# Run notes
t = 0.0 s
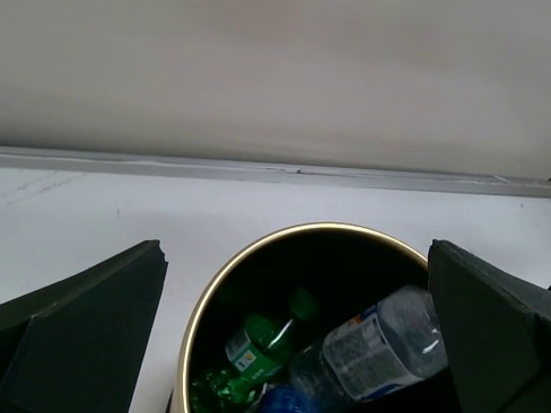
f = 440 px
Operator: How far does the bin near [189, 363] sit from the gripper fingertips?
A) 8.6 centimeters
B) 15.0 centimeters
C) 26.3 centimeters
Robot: B
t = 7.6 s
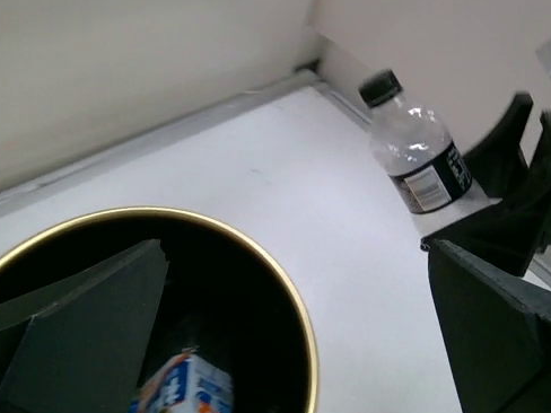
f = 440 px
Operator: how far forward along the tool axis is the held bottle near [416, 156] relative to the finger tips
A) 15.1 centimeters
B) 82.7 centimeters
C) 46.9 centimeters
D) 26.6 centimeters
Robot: A
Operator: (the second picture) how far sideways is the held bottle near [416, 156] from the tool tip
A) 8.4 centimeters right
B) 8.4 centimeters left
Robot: A
